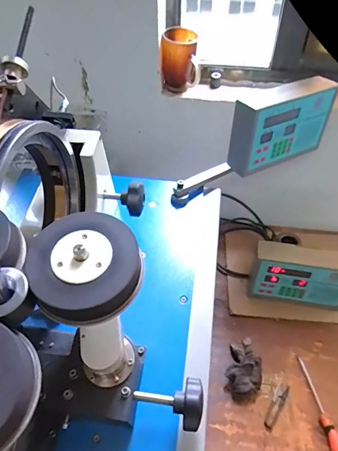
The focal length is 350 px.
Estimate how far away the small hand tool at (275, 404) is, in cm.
70.3
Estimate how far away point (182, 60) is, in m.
0.765
